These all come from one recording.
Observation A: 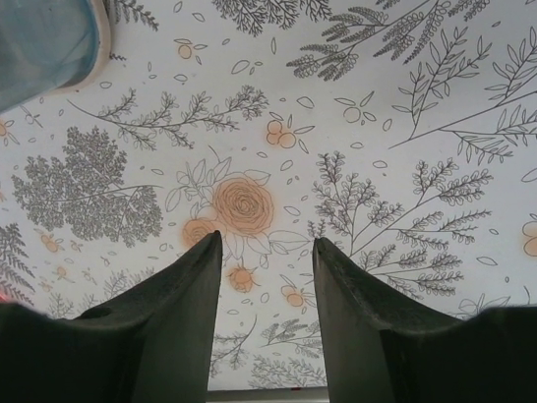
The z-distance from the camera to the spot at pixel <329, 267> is one hundred ten millimetres.
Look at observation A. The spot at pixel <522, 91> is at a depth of one hundred sixty-three millimetres.
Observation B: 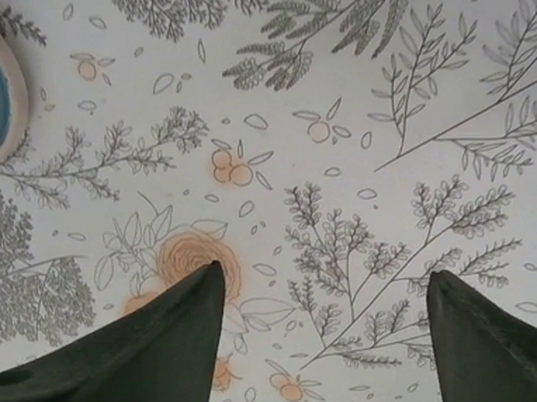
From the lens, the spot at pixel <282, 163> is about two hundred twelve millimetres away.
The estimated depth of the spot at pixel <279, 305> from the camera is two hundred thirty-eight millimetres.
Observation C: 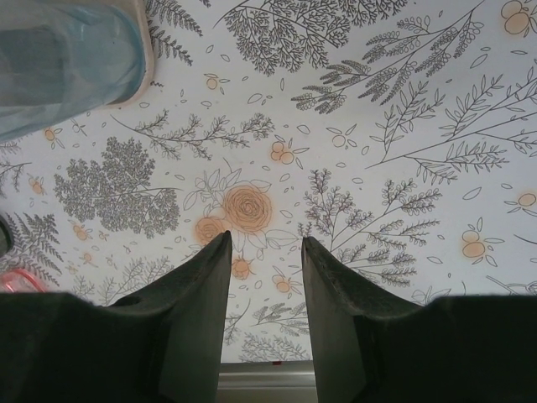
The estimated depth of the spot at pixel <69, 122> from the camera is two hundred seventy-one millimetres.
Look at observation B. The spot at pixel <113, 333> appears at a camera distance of one hundred millimetres.
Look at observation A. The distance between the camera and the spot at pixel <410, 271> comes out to two hundred eighteen millimetres.
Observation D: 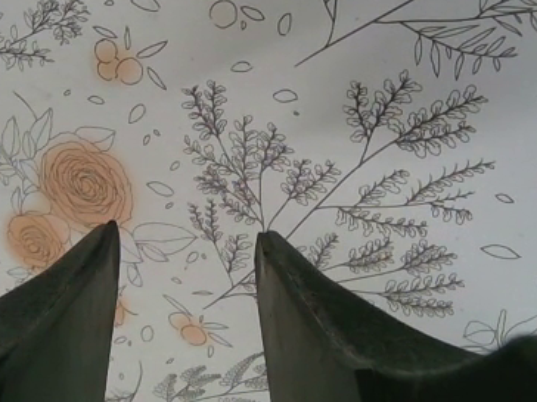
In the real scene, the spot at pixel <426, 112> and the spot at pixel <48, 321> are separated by one hundred sixteen millimetres, point to point.
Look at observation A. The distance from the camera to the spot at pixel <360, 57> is one hundred seventy-eight millimetres.
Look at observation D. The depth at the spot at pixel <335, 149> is one hundred seventy-three millimetres.
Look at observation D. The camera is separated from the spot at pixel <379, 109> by one hundred sixty-four millimetres.
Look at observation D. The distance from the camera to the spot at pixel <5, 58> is one hundred eighty-six millimetres.
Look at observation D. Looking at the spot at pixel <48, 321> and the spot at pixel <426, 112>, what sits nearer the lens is the spot at pixel <48, 321>.
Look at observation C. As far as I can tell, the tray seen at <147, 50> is two hundred seventeen millimetres from the camera.
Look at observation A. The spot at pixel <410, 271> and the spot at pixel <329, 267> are one hundred twenty-seven millimetres apart.
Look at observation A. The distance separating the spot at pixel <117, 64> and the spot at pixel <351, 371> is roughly two hundred nine millimetres.
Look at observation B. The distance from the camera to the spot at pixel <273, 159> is two hundred twelve millimetres.
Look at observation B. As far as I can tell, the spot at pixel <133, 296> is two hundred sixty-three millimetres from the camera.
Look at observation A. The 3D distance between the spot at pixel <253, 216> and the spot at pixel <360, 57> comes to one hundred eight millimetres.
